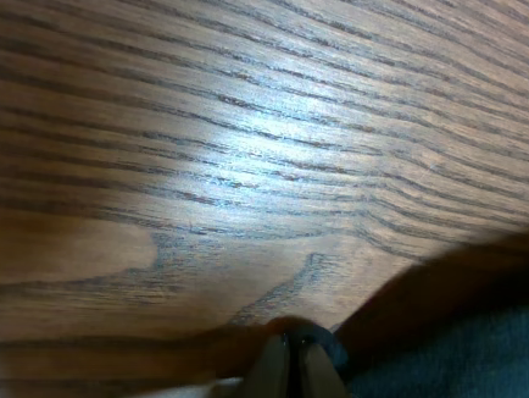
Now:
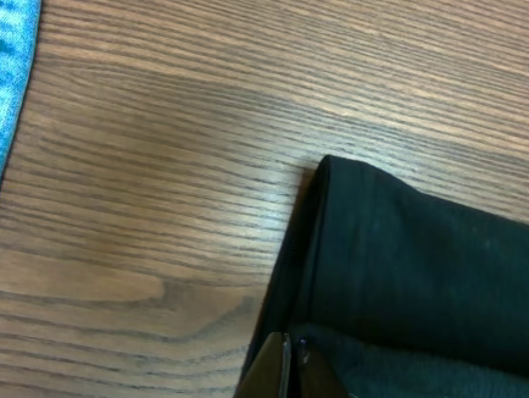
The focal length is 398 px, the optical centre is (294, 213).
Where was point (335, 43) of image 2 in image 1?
out of view
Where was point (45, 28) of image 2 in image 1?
out of view
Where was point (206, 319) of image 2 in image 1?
[239, 300]
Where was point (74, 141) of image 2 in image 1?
out of view
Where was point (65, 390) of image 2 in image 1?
out of view
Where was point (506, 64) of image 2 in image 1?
out of view
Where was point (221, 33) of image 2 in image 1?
out of view
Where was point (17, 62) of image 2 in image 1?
out of view
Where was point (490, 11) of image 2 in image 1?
out of view
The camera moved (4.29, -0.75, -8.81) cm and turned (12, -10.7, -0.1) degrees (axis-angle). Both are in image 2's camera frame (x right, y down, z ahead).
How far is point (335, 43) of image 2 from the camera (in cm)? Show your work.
Same point in image 1: out of view, so can't triangulate
Estimated depth ≈ 18.5 cm
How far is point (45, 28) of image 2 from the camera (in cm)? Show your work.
Same point in image 1: out of view, so can't triangulate
Estimated depth ≈ 16.5 cm
